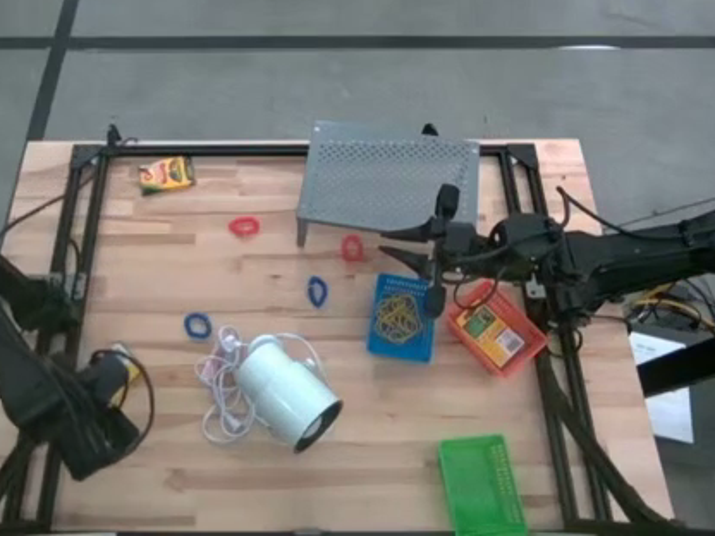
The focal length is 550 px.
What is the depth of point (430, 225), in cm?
76.8
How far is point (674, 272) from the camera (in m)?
0.79
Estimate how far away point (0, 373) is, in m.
0.65
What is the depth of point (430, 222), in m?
0.77
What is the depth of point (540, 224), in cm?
68.5
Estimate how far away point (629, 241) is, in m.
0.73
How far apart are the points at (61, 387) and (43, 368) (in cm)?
3.1
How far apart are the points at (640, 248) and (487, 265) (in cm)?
19.5
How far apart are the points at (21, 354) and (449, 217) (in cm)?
59.3
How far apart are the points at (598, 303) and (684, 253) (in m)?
0.20
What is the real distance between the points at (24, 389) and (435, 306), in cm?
52.5
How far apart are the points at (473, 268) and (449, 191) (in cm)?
12.8
